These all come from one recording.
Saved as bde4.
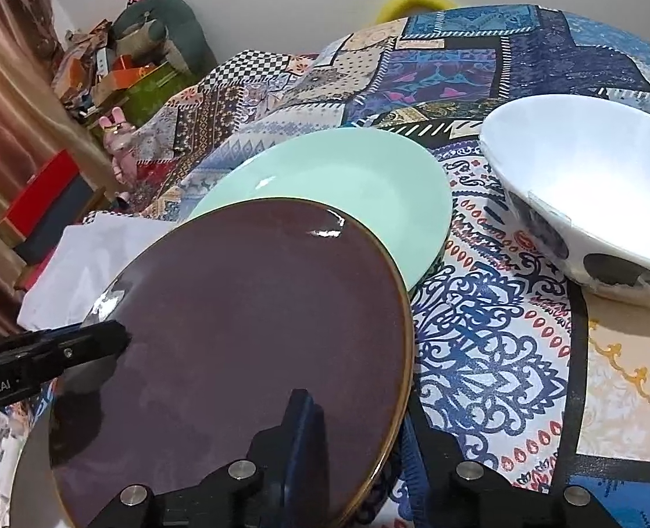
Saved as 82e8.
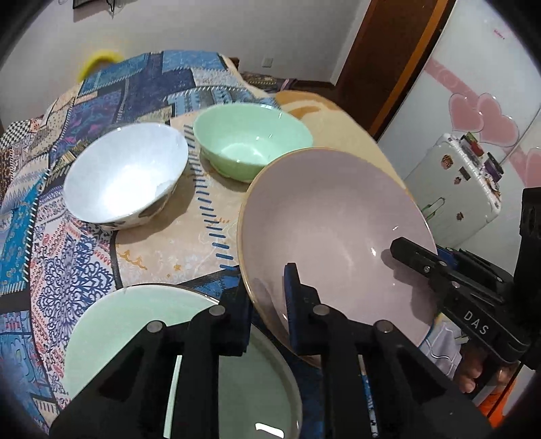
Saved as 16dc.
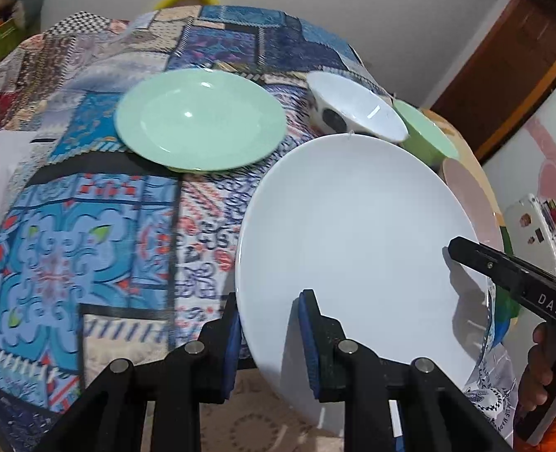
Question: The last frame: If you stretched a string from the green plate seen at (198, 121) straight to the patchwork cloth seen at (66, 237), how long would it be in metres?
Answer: 0.169 m

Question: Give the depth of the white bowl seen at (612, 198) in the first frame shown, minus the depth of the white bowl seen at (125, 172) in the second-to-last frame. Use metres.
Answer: -0.049 m

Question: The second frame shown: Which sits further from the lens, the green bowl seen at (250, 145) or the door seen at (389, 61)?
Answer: the door

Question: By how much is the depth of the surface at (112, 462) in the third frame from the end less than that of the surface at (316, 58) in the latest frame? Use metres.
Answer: 0.360 m

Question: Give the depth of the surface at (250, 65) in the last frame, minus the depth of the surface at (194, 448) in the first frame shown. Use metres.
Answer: 0.258 m

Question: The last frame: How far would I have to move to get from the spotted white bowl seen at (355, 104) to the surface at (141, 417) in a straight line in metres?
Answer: 0.372 m

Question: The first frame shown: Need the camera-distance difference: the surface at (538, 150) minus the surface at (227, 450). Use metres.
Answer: 0.034 m

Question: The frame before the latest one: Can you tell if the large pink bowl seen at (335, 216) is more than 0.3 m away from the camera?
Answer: no

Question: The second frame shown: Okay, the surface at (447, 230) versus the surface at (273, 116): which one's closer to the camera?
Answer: the surface at (273, 116)

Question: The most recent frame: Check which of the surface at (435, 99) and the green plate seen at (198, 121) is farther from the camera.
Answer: the surface at (435, 99)

